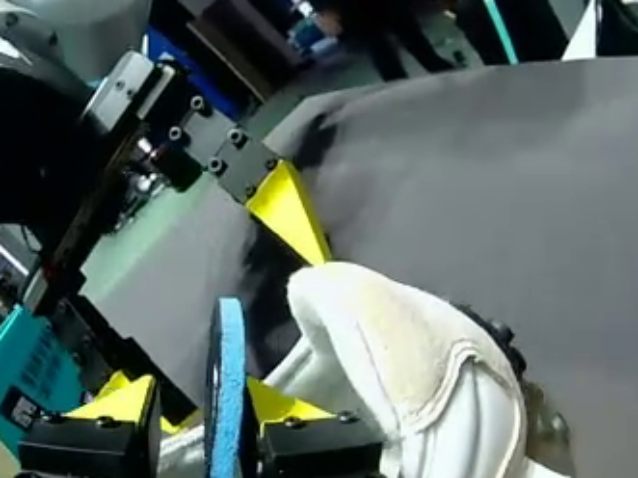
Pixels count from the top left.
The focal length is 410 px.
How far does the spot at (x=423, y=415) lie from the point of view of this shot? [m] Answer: 0.079
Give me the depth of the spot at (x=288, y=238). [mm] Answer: 133
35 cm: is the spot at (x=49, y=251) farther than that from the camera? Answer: Nope
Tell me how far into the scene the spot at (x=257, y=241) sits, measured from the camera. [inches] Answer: 18.4
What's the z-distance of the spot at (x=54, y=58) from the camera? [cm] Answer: 18.2
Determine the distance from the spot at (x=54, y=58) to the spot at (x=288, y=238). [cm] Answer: 18.0
